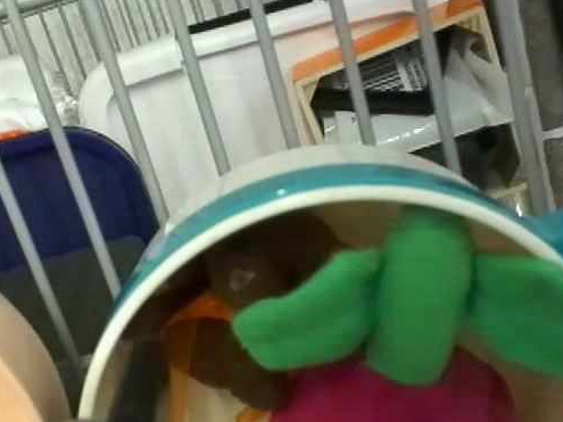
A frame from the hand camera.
Query: Need to know the nearer one: the point at (233, 0) or the point at (85, 104).
Result: point at (85, 104)
Query: Need to know the nearer one: the point at (363, 398) or the point at (385, 48).
Result: point at (363, 398)
Query: Please report the distance between the lens and the point at (415, 89). Answer in m. Number only.
Result: 0.582
Query: Work out how far the point at (286, 32) is from the camera's viewpoint. Answer in m. Number only.
Result: 0.619
